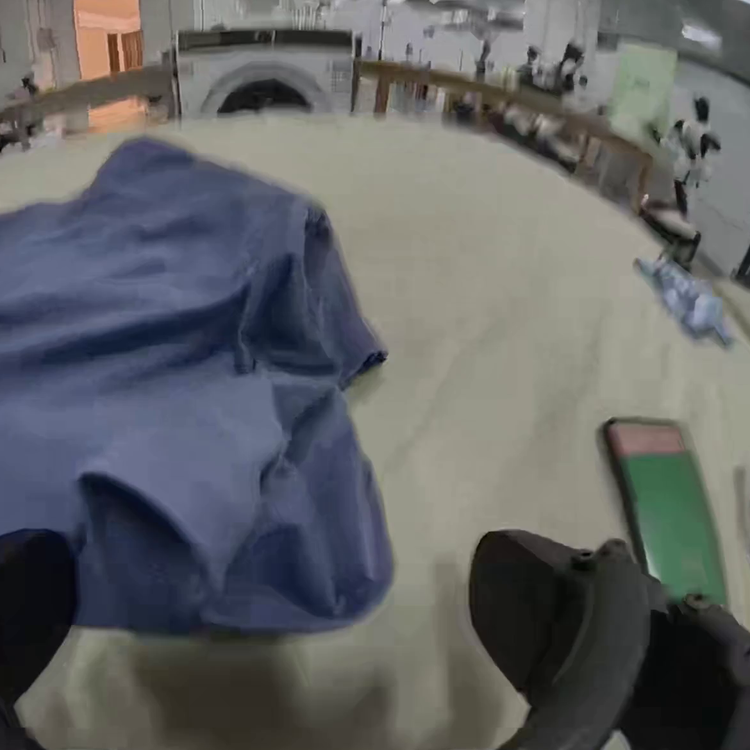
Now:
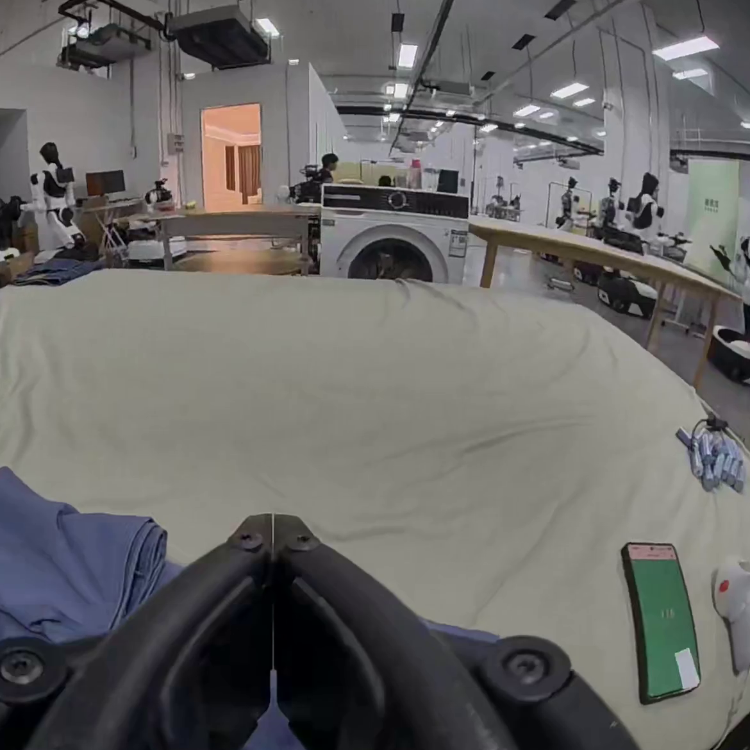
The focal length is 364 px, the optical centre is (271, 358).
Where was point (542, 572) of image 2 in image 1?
[441, 507]
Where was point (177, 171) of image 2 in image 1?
[51, 67]
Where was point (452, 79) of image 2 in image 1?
out of view
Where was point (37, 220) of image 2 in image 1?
out of view
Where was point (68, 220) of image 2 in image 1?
out of view
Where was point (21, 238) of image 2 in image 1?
out of view
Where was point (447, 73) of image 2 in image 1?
out of view
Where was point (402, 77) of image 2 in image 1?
out of view
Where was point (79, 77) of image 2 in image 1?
out of view
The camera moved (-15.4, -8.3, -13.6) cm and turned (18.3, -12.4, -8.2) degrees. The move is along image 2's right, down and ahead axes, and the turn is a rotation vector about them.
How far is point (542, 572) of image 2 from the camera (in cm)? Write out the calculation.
Same point in image 1: (441, 507)
Lens distortion: too large to triangulate
Estimated depth ~ 21.2 cm
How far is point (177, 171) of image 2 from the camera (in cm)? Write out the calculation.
Same point in image 1: (51, 67)
Lens distortion: too large to triangulate
Estimated depth ~ 591.4 cm
